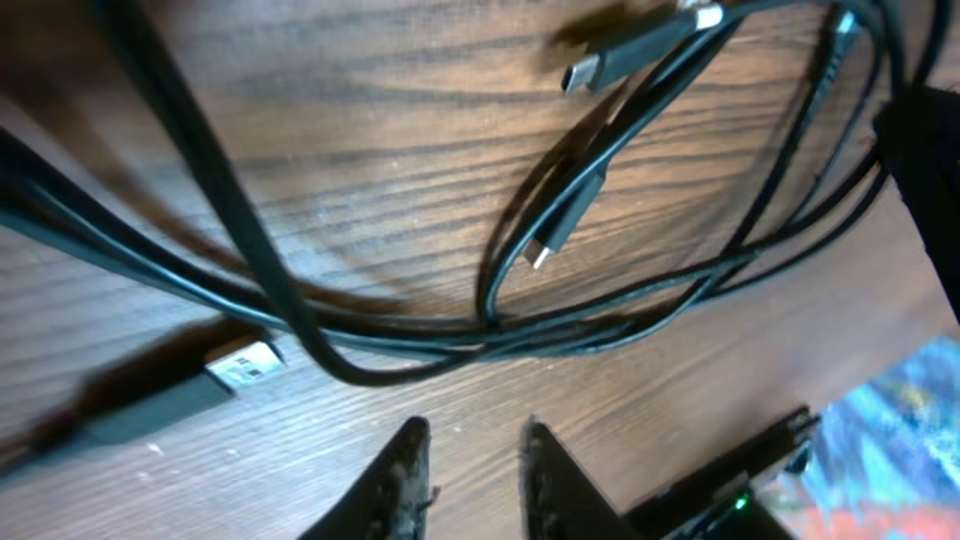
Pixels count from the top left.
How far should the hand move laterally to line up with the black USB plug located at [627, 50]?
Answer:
33 millimetres to the right
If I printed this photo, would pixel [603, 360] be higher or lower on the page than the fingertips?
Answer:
higher
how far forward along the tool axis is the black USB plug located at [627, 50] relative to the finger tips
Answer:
46 millimetres
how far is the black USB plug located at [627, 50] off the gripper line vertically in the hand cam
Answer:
69 millimetres up
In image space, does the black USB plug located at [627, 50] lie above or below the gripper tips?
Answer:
above
